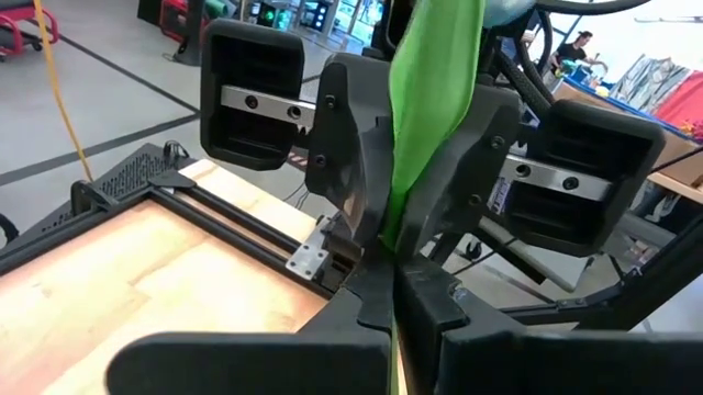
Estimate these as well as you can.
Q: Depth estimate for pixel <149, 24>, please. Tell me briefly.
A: Pixel <149, 24> sits 375.3 centimeters from the camera.
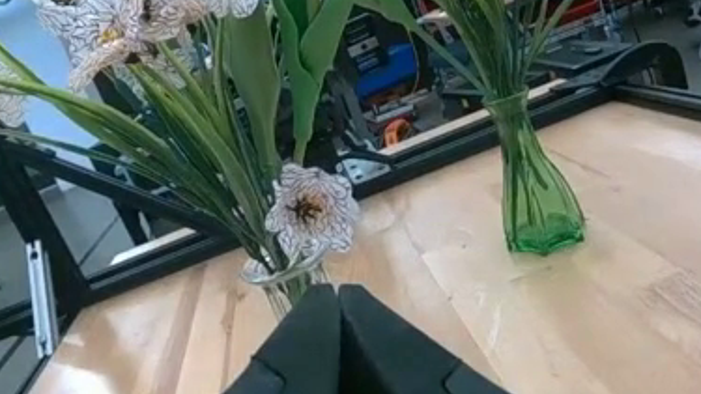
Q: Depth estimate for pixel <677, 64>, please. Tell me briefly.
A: Pixel <677, 64> sits 77.2 centimeters from the camera.
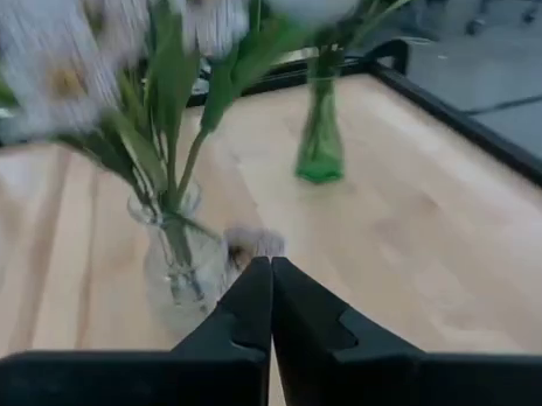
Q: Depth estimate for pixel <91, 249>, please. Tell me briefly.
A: Pixel <91, 249> sits 39.6 centimeters from the camera.
